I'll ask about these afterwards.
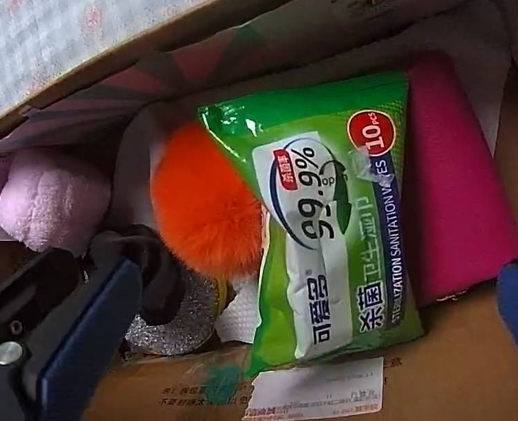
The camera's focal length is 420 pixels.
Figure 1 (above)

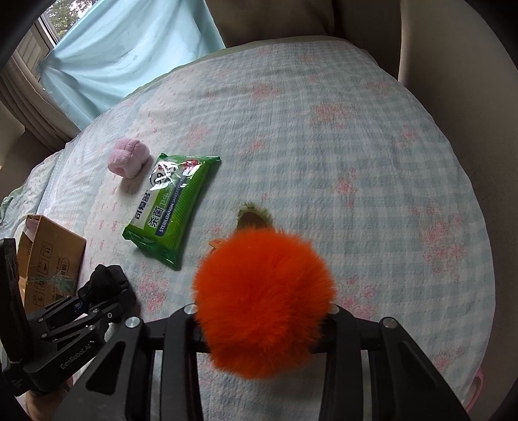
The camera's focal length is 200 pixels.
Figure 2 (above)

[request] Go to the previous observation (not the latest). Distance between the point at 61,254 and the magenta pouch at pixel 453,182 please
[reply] From the point at 61,254 to the magenta pouch at pixel 453,182 it is 15.1 centimetres.
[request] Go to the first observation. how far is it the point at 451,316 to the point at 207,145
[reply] As the crow flies, the point at 451,316 to the point at 207,145 is 13.3 centimetres.
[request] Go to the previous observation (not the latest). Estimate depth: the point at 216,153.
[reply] The camera depth at the point at 216,153 is 15.3 centimetres.
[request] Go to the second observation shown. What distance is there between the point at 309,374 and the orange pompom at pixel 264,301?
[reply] Going straight from the point at 309,374 to the orange pompom at pixel 264,301 covers 8.5 centimetres.
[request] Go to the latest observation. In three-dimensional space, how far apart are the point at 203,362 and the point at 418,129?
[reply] distance from the point at 203,362 to the point at 418,129 is roughly 29.5 centimetres
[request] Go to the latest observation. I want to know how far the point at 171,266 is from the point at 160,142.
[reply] The point at 171,266 and the point at 160,142 sit about 20.3 centimetres from each other.
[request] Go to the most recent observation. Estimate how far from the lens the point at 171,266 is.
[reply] The point at 171,266 sits 16.5 centimetres from the camera.
